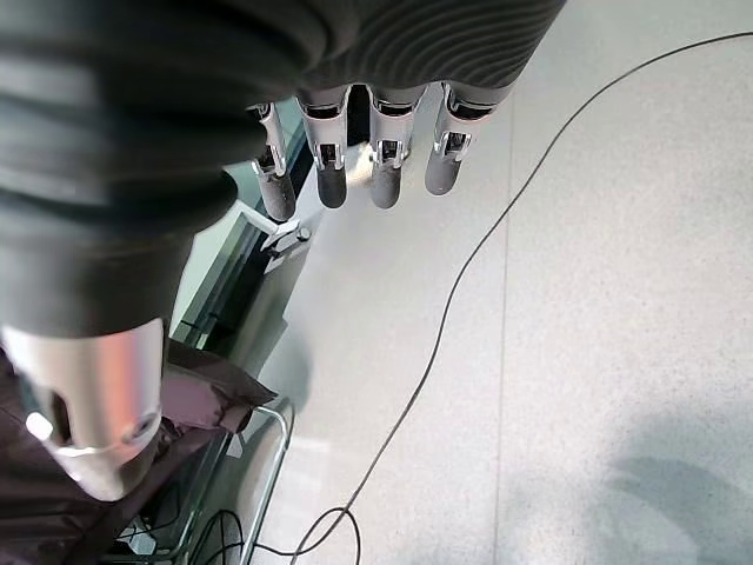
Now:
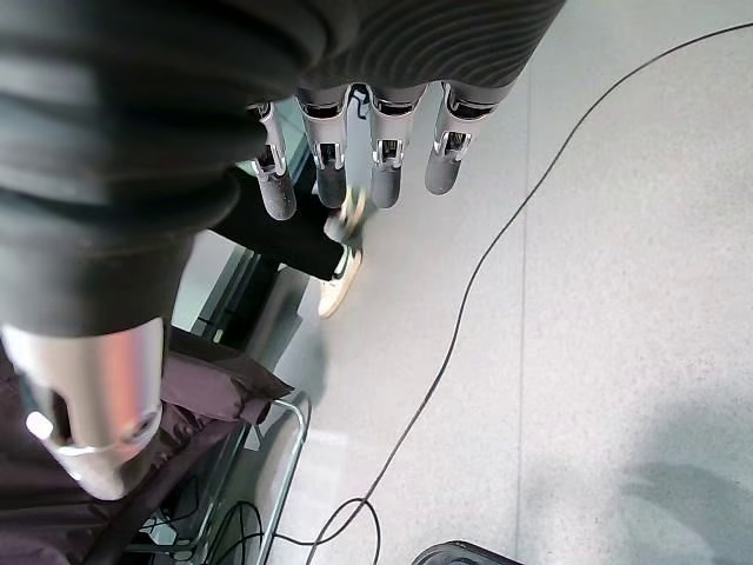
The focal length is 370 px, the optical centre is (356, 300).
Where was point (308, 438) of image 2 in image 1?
[291, 446]
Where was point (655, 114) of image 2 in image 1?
[634, 125]
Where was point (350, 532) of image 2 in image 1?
[330, 542]
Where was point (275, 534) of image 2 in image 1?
[256, 544]
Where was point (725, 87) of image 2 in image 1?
[702, 99]
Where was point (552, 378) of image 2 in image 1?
[531, 387]
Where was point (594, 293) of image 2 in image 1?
[573, 302]
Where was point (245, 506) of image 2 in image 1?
[226, 515]
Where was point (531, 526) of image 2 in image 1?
[509, 537]
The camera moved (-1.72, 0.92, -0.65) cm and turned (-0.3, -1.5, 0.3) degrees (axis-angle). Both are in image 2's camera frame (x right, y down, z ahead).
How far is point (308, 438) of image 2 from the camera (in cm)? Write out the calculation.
Same point in image 1: (291, 446)
Lens distortion: small
With the camera's turn undone = (291, 446) rotated by (0.3, 1.5, -0.3) degrees = (302, 443)
Parallax in x = 302 - 308 = -6 px, too small to triangulate
Depth ≈ 101.8 cm
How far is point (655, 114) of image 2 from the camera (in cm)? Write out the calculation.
Same point in image 1: (634, 125)
Lens distortion: small
With the camera's turn undone = (634, 125) rotated by (0.3, 1.5, -0.3) degrees = (649, 118)
Parallax in x = 649 - 655 = -6 px, too small to triangulate
Depth ≈ 65.0 cm
